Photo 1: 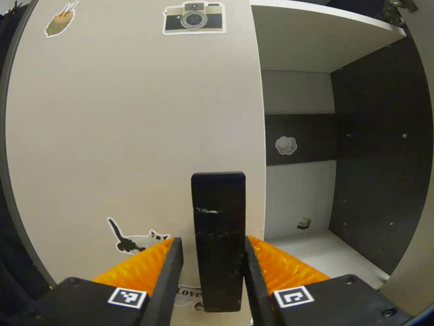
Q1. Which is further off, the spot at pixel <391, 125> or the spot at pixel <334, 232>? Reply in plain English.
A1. It would be the spot at pixel <334, 232>.

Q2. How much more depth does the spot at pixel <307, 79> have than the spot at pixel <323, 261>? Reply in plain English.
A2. by 2.6 inches

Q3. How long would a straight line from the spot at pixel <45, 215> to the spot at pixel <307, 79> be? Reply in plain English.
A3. Looks like 21.6 inches.

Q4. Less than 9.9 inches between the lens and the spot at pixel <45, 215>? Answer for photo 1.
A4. Yes.

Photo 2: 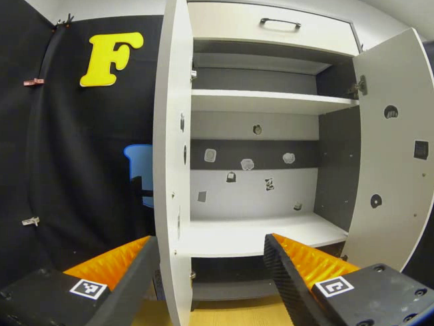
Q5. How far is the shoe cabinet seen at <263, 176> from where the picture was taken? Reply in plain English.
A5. Somewhere near 28.5 inches.

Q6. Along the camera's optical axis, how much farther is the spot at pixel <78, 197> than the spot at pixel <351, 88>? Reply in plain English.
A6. It's 8.9 inches deeper.

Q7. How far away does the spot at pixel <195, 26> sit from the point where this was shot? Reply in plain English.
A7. About 16.9 inches from the camera.

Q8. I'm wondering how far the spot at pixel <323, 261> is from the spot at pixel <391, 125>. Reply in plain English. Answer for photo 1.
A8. Just about 12.8 inches.

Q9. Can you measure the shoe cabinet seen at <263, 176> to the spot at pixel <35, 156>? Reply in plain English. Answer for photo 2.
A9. roughly 35.6 inches

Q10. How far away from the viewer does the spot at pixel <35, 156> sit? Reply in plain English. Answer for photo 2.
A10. Somewhere near 25.0 inches.

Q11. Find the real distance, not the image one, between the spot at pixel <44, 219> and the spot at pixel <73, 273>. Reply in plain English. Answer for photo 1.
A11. They're about 3.2 inches apart.

